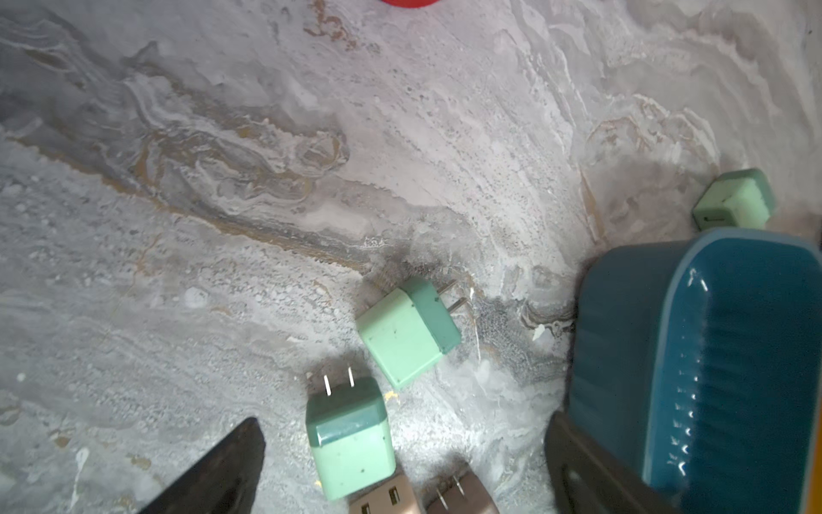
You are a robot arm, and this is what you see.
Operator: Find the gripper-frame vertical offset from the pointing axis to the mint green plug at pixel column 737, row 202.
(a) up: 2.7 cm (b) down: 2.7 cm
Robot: (a) up: 2.7 cm
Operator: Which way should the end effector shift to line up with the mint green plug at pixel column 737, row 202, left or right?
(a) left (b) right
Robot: (b) right
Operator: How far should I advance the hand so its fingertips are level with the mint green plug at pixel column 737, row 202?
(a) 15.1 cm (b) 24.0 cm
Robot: (a) 15.1 cm
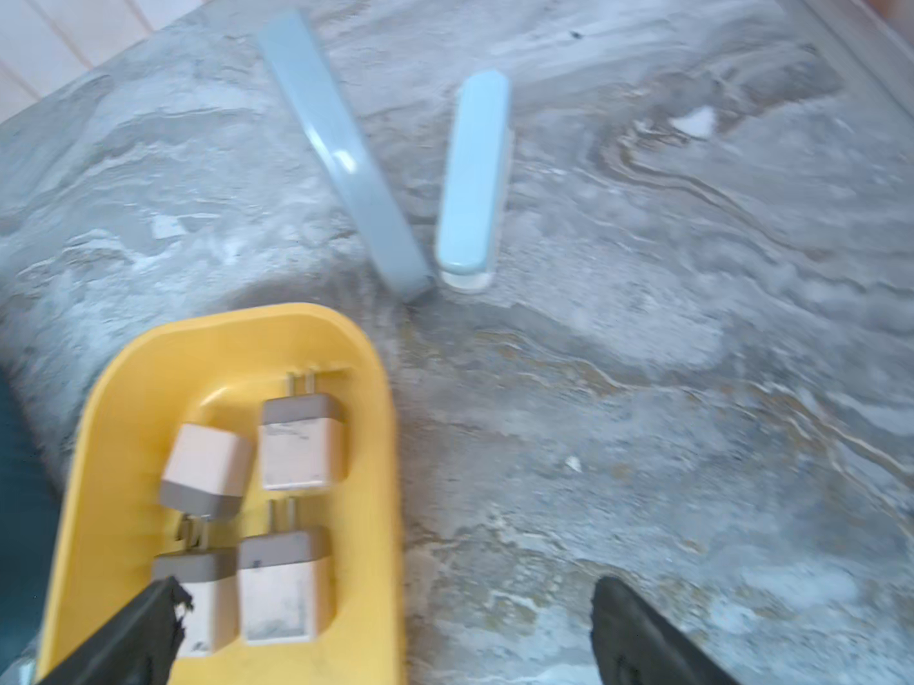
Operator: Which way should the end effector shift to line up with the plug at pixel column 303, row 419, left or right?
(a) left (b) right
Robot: (a) left
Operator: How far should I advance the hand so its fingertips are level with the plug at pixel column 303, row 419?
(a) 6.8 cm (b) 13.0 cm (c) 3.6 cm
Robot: (b) 13.0 cm
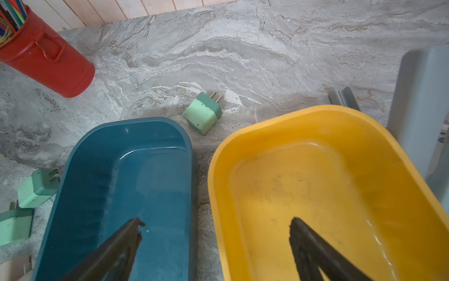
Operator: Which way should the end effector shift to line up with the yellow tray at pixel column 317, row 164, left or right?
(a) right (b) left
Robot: (a) right
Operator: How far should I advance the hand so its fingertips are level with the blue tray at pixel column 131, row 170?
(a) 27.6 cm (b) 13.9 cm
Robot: (b) 13.9 cm
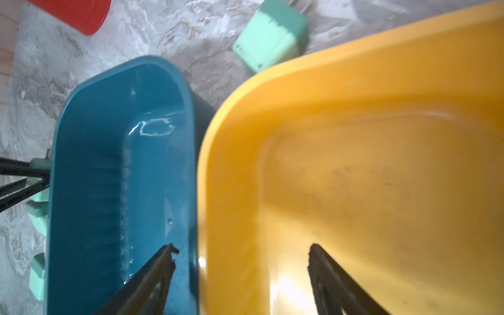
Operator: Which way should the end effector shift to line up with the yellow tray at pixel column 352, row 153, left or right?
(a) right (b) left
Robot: (a) right
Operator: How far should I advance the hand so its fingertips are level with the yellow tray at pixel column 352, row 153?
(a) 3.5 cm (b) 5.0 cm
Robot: (b) 5.0 cm
